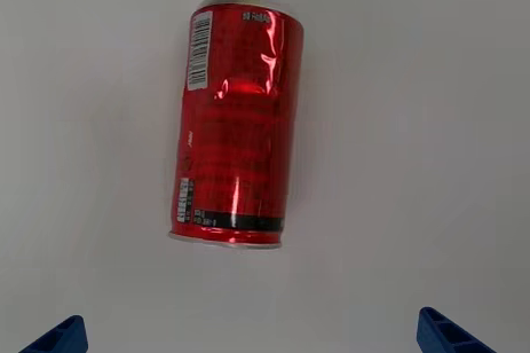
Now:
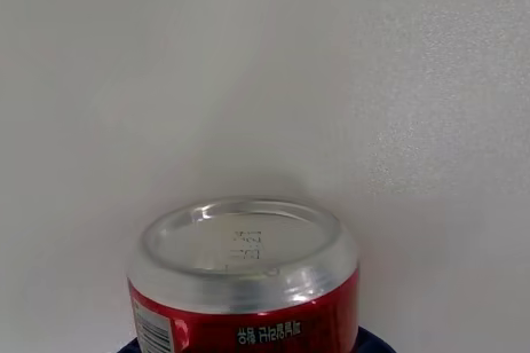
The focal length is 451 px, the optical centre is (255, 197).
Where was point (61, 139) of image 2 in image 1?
[124, 14]
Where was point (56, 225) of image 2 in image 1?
[116, 63]
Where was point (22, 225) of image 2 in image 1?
[96, 65]
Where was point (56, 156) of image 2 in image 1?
[121, 23]
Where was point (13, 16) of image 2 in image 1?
out of view
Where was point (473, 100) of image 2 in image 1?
out of view
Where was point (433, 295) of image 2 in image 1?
[336, 92]
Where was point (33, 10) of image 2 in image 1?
out of view
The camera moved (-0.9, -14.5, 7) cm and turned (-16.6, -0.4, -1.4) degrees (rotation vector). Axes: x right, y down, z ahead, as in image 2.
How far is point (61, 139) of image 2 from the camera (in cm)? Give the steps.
Same point in image 1: (124, 14)
Lens distortion: small
Without the rotation = (124, 14) rotated by (16.6, 0.4, 1.4) degrees = (110, -168)
Parallax in y = -168 - 139 = -307 px
Pixels from centre = -168 - 197 = -365 px
Depth = (focal length * move down - pixels from centre * move ahead) / parallax = (451 * (-14.5) - (-365) * 7) / (-307) = (-6539.5 - (-2555)) / (-307) = -3984.5 / (-307) = 13.0 cm
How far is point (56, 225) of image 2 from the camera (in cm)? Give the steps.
Same point in image 1: (116, 63)
Lens distortion: small
Without the rotation = (116, 63) rotated by (16.6, 0.4, 1.4) degrees = (105, -101)
Parallax in y = -101 - 225 = -326 px
Pixels from centre = -101 - 197 = -298 px
Depth = (focal length * move down - pixels from centre * move ahead) / parallax = (451 * (-14.5) - (-298) * 7) / (-326) = (-6539.5 - (-2086)) / (-326) = -4453.5 / (-326) = 13.7 cm
